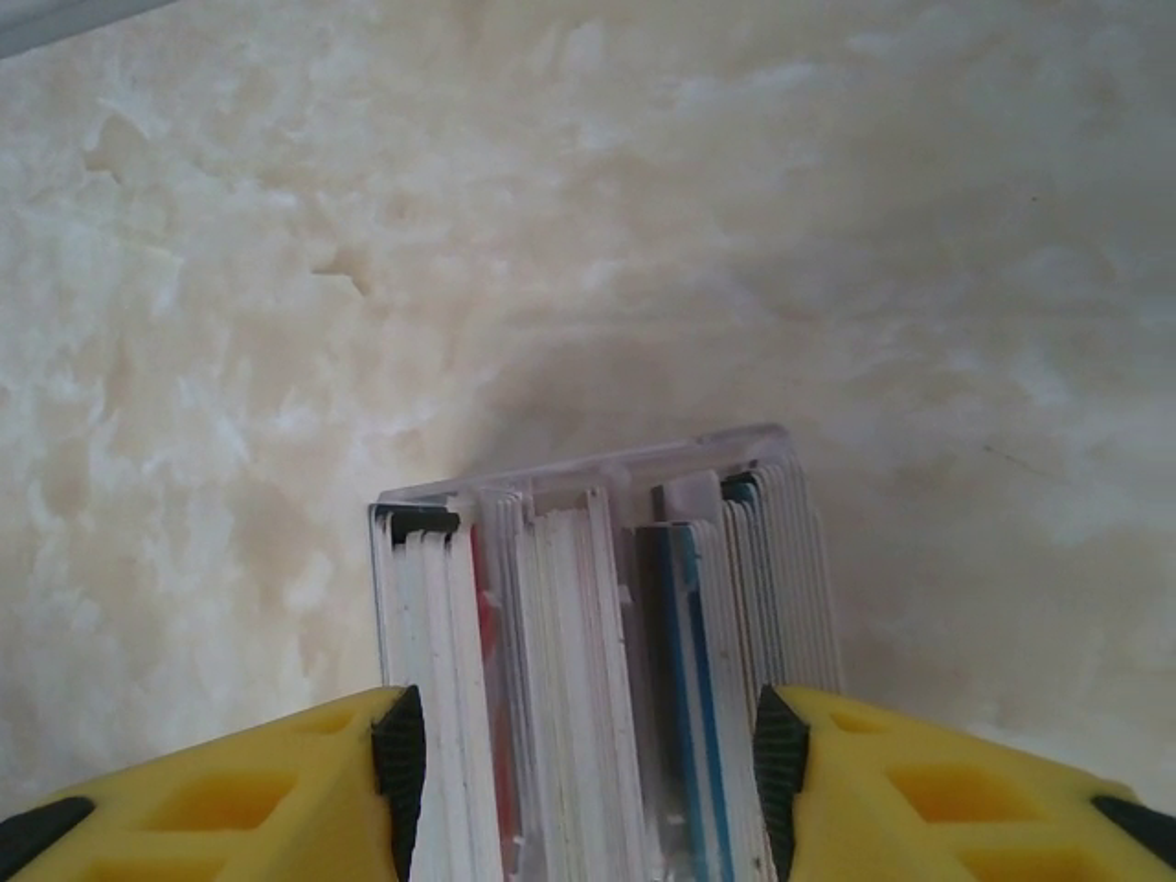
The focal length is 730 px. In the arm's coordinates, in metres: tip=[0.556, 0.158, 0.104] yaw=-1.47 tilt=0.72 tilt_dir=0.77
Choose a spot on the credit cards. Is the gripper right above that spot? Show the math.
Credit cards: at (588, 625)
Going straight down, the gripper lands at: (676, 677)
Error right in the image ~ -0.014 m
Error up in the image ~ 0.007 m
Image right, in the arm's axes = (cos(yaw), sin(yaw)) = (cos(-1.47), sin(-1.47)) = (0.101, -0.995)
Image up, in the arm's axes = (-sin(yaw), cos(yaw)) = (0.995, 0.101)
Move = error right * image right + error up * image up = -0.014 * (0.101, -0.995) + 0.007 * (0.995, 0.101) = (0.006, 0.015) m
New position = tip + move = (0.556, 0.158) + (0.006, 0.015) = (0.562, 0.173) m
Length of the move = sqrt(0.006**2 + 0.015**2) = 0.016 m
Lined up (within 0.02 m)? 0.016 < 0.02, so yes
